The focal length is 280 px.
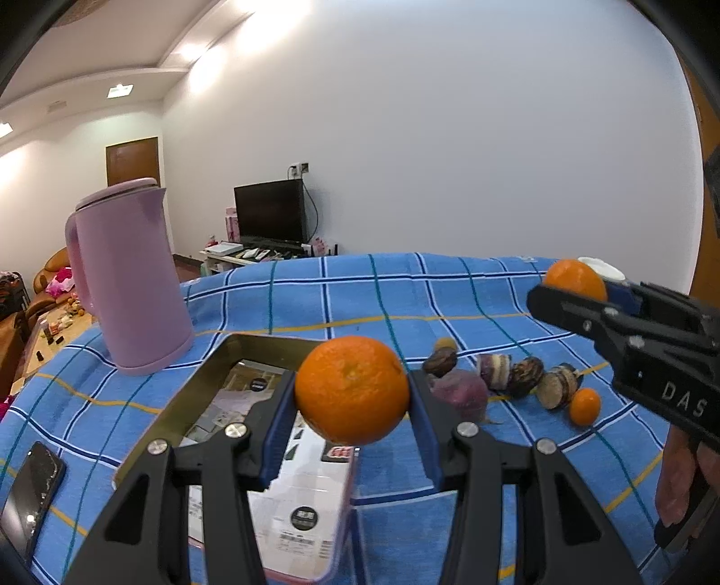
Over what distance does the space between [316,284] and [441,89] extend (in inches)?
53.33

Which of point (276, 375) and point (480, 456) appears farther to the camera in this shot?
point (276, 375)

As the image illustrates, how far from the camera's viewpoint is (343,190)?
1.603 metres

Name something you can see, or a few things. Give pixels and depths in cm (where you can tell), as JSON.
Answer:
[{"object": "small orange", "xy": [583, 406]}, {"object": "pink kettle", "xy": [126, 279], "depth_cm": 22.8}, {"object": "blue checked tablecloth", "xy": [405, 292], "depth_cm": 40.0}, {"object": "purple fruit", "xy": [459, 393], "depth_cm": 18.9}, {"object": "phone", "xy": [29, 490]}, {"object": "open metal tin", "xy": [211, 378], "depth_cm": 23.3}]

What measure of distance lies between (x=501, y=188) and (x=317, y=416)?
1.389 metres

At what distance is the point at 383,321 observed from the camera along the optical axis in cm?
35.6

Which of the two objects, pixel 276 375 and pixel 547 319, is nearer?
pixel 547 319

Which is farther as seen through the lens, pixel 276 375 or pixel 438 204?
pixel 438 204

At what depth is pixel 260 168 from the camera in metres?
1.923

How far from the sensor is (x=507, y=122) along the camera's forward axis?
3.061 feet

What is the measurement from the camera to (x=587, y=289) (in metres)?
0.097

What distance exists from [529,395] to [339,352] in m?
0.233

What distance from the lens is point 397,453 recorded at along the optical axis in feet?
0.623

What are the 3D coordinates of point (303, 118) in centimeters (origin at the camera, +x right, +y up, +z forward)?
(-33.9, 129.6, 153.1)

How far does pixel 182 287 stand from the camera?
414mm

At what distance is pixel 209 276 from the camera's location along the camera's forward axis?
0.415 m

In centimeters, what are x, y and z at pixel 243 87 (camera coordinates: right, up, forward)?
(-94.7, 191.8, 166.9)

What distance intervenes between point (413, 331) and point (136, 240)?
1.148ft
